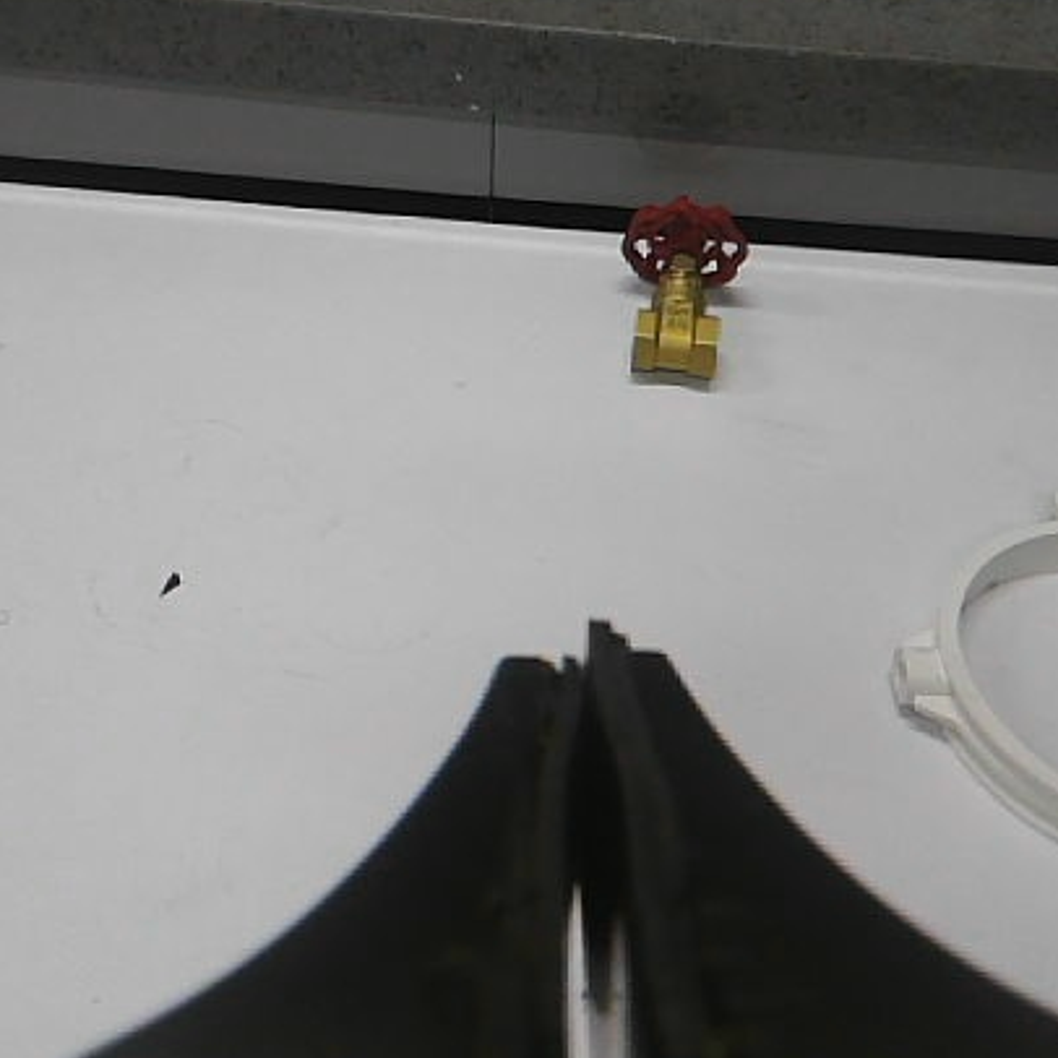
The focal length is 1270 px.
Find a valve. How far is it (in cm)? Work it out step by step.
Pixel: (684, 243)
Edges: (671, 367), (690, 201)
Apparent size = √((690 - 671)² + (367 - 201)²) = 167 px
True size ≈ 7.0 cm
Distance = focal length × true size / apparent size = 1270 × 7.0 / 167 = 53.2 cm
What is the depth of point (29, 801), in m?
0.360
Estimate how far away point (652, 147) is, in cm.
56.1
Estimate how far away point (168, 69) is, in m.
0.546
